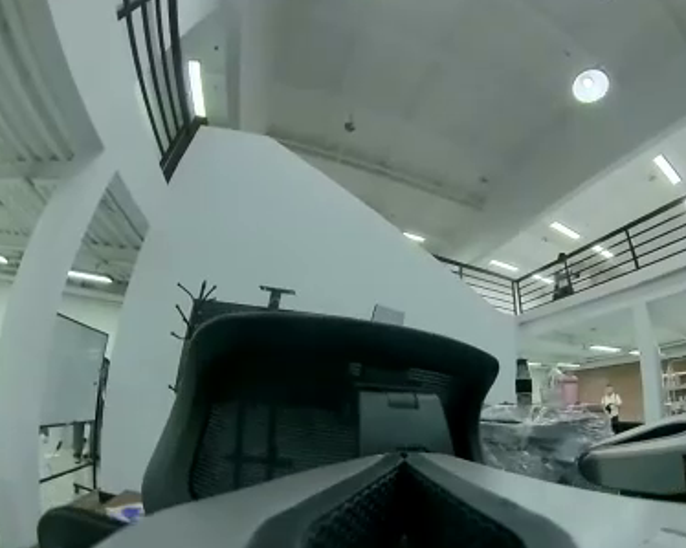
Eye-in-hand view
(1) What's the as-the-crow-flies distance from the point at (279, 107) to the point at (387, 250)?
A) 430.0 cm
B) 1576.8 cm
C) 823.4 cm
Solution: A
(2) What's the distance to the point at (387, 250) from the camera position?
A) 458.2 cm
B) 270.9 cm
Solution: B
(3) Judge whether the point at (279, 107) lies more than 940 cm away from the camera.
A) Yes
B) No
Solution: B
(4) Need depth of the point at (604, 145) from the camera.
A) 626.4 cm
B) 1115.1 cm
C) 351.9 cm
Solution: C
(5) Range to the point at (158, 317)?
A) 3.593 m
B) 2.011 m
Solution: B
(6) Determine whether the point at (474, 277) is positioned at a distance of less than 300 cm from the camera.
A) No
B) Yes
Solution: A
